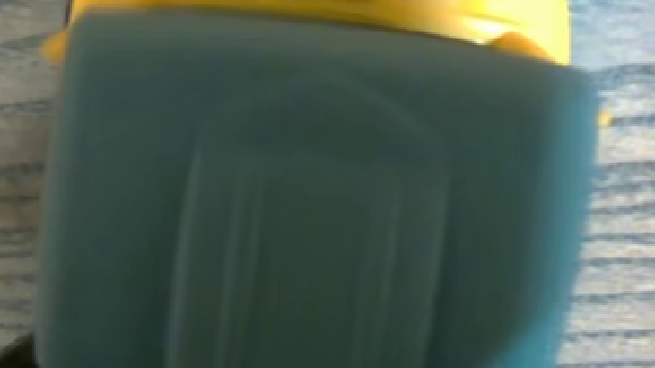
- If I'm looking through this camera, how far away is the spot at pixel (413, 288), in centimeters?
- About 6.0 cm.
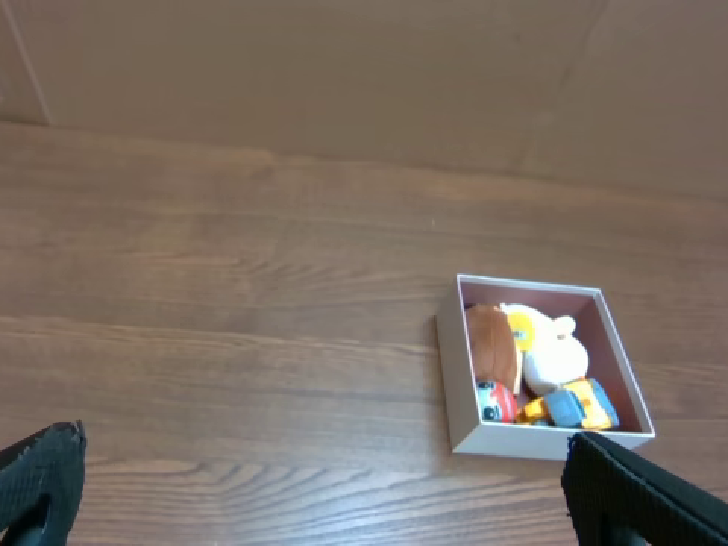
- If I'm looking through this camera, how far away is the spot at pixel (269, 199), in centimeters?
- About 76.6 cm.
